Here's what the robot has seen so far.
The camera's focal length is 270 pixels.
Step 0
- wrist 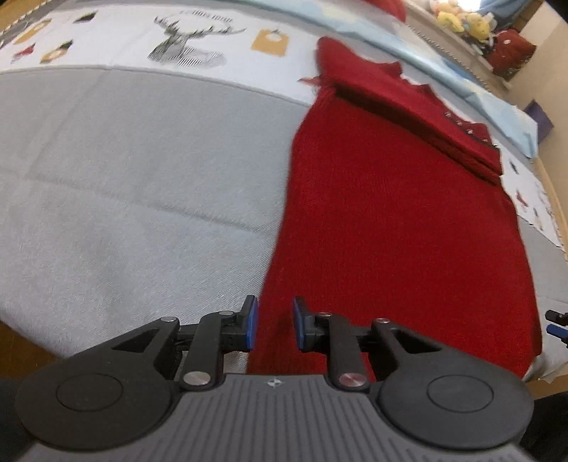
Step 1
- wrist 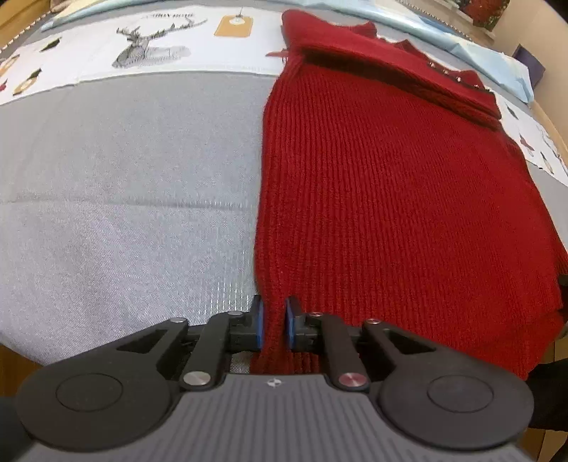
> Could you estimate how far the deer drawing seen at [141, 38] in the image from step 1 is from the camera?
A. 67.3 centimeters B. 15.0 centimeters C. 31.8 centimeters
C
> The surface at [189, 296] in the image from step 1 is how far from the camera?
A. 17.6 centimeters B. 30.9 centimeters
A
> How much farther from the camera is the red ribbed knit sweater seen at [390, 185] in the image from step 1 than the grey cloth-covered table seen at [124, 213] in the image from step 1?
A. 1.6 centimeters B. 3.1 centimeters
B
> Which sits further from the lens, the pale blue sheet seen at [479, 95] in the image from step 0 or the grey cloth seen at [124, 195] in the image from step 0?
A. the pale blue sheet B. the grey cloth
A
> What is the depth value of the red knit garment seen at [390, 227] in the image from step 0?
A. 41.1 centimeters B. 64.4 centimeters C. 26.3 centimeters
C
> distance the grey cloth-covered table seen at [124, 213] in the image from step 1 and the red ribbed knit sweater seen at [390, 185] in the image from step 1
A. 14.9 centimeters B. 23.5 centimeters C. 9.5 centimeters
B
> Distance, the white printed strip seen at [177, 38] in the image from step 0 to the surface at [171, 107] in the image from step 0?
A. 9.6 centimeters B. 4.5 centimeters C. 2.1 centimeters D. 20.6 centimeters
D
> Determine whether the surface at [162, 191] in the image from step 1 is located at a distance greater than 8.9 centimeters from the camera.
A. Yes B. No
A
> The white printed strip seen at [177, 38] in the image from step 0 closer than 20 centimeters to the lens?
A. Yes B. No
B
